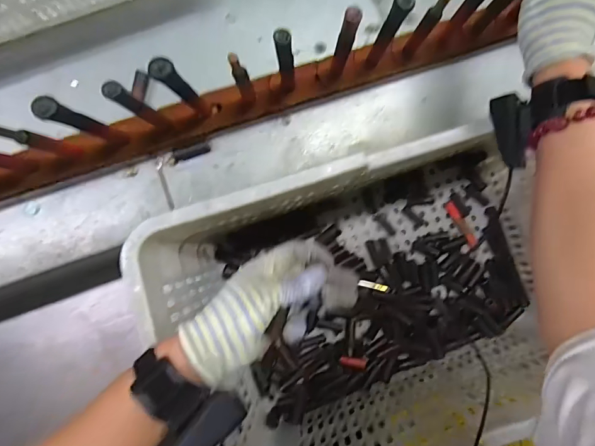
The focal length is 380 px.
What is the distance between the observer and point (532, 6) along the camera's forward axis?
1.007 feet

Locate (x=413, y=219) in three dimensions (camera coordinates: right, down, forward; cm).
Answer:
(20.8, -0.6, 66.3)

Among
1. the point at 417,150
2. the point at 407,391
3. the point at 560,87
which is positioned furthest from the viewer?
the point at 407,391

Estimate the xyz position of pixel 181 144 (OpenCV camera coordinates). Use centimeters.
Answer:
(-14.1, -9.9, 49.3)

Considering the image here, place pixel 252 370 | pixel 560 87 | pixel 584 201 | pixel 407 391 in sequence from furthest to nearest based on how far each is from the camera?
pixel 252 370 → pixel 407 391 → pixel 560 87 → pixel 584 201

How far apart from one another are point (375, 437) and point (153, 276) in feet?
1.096

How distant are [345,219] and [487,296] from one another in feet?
0.926

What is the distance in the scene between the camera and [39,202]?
50.2 centimetres

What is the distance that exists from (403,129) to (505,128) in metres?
0.178

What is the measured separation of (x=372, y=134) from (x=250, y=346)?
0.310 meters

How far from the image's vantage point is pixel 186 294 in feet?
1.641

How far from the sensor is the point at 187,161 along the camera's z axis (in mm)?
502

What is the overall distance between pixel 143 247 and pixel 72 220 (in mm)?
156

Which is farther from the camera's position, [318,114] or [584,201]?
[318,114]

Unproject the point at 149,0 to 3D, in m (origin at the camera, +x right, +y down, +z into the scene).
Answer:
(-0.186, -0.285, 0.500)

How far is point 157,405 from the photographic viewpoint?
0.322 meters

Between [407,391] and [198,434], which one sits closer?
[198,434]

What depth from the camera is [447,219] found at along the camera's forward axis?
2.166 ft

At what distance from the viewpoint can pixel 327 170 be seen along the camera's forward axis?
39.4cm

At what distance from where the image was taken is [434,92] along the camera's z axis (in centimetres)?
51.3

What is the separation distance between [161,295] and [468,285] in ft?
1.658

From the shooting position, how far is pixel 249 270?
1.278 ft

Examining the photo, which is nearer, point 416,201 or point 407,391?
point 407,391
